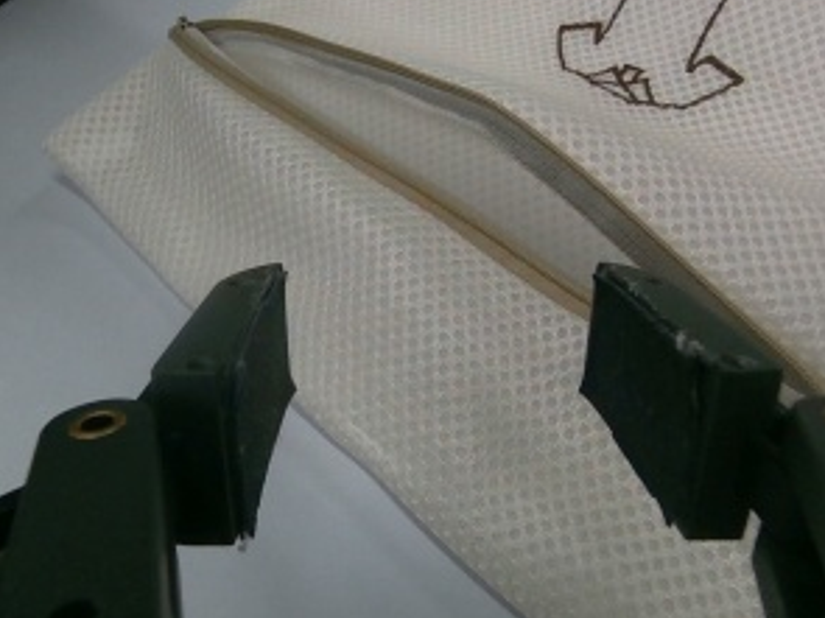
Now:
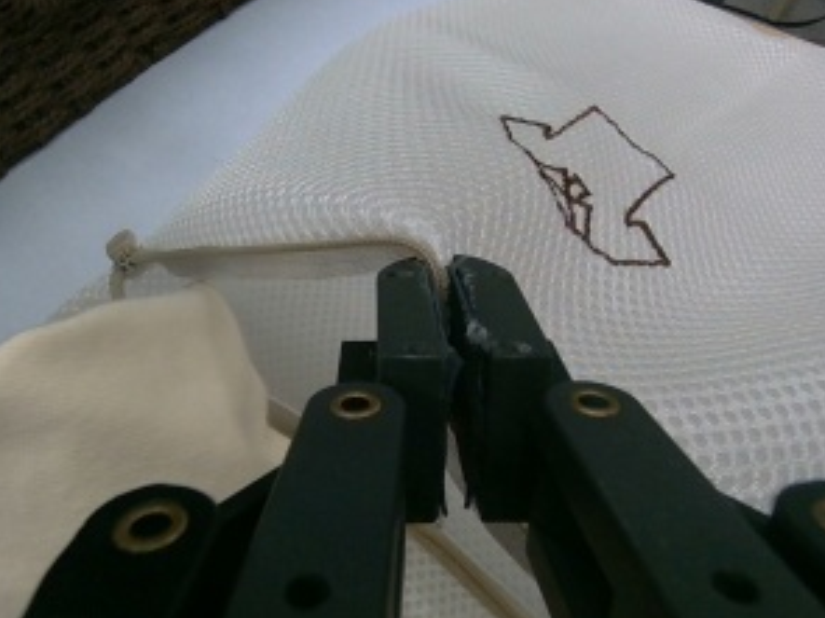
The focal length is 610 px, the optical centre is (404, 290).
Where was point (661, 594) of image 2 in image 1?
on the gripper
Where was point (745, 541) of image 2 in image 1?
on the gripper
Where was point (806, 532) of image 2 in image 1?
on the gripper
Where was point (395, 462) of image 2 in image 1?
on the gripper
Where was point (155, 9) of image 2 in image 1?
out of view
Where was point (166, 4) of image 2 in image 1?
out of view
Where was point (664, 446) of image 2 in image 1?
on the gripper
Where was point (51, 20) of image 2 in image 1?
out of view
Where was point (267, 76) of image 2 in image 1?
out of view
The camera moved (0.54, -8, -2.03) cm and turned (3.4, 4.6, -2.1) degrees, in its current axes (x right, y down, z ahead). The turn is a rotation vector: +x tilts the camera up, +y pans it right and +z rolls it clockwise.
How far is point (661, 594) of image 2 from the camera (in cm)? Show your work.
Match in image 1: it moves with the camera, so can't triangulate
Estimated depth ≈ 4.7 cm
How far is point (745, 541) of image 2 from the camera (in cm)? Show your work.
Match in image 1: it moves with the camera, so can't triangulate
Estimated depth ≈ 5.2 cm
